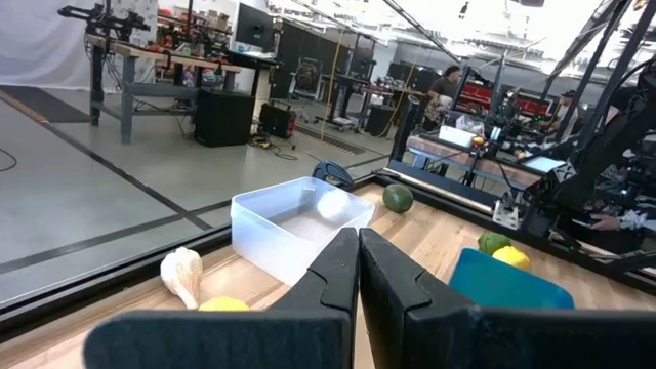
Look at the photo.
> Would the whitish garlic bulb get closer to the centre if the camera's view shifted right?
no
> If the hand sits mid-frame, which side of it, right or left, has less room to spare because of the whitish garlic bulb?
left
